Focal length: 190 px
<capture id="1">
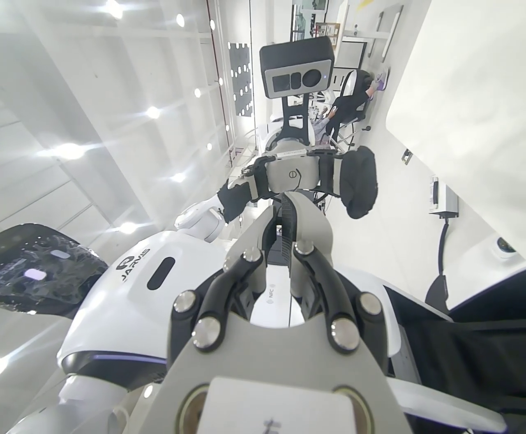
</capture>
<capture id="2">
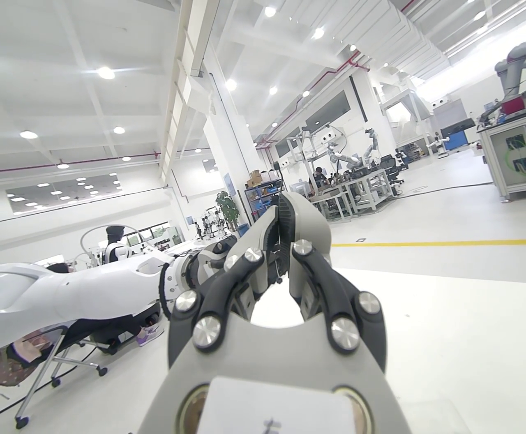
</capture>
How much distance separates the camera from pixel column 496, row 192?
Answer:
~8.5 ft
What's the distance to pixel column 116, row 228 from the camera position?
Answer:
~8.1 ft
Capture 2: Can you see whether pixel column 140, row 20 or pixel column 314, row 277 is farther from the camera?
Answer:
Pixel column 140, row 20
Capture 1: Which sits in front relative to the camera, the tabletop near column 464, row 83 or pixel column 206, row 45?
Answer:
The tabletop near column 464, row 83
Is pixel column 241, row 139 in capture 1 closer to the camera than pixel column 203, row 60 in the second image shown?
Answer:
No
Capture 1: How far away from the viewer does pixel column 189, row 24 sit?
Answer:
~17.6 ft
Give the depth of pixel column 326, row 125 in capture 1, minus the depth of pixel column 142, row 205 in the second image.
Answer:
-13.2 ft
